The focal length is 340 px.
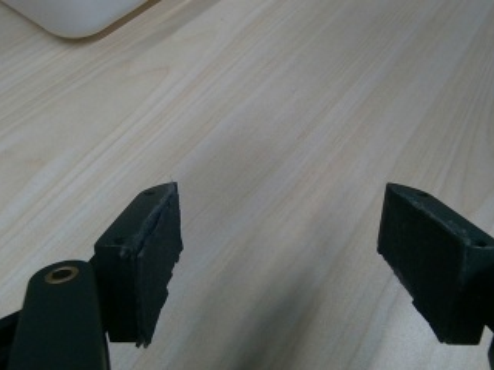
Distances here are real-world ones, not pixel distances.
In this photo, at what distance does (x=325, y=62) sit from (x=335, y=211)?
95 mm

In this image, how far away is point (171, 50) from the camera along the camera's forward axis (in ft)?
0.64

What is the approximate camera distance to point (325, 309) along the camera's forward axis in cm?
12.8

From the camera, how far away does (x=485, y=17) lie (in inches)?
8.53

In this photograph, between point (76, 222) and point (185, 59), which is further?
point (185, 59)

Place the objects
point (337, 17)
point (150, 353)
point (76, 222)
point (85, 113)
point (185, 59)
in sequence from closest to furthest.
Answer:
1. point (150, 353)
2. point (76, 222)
3. point (85, 113)
4. point (185, 59)
5. point (337, 17)

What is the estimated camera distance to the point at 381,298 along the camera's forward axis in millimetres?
130

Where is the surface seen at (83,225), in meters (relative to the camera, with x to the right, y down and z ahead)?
(-0.069, 0.017, 0.143)

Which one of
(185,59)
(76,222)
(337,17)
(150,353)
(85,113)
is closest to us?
(150,353)

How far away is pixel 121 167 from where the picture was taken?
157mm

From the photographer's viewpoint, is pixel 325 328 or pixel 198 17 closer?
pixel 325 328

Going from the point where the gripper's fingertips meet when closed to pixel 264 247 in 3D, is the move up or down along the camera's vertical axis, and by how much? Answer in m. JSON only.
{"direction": "down", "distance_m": 0.018}

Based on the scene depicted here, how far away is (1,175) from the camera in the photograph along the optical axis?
0.15 m

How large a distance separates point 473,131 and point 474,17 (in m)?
0.10

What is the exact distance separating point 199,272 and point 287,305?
3.7 cm

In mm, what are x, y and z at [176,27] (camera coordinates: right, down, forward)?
(-43, -97, 205)

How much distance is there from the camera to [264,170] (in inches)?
6.19

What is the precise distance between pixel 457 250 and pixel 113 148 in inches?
5.74

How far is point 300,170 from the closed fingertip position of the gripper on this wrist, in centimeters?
4.9

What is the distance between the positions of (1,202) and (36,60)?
0.292ft

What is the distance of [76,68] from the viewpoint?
0.19 m

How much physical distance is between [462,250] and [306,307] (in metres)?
0.07

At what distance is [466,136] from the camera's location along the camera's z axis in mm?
170

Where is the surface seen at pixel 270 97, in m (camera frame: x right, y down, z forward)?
(0.013, -0.047, 0.179)

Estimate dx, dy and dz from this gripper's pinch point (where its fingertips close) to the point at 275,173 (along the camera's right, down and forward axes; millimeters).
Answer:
(2, -13, 43)

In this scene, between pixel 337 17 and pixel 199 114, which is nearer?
pixel 199 114

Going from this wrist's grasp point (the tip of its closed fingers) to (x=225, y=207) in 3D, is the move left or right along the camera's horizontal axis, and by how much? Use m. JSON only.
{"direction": "left", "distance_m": 0.020}
